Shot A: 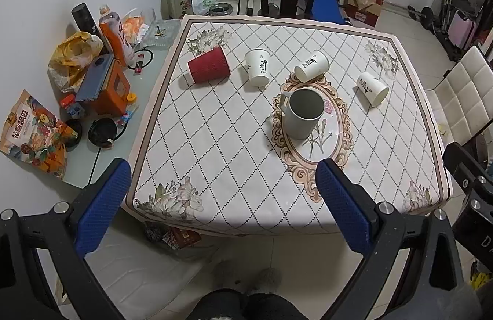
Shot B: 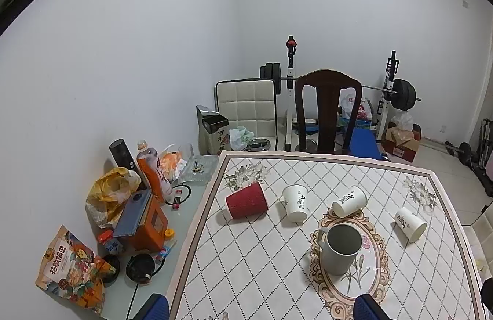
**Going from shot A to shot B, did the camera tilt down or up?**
Up

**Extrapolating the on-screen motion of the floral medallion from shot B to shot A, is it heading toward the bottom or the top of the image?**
The top

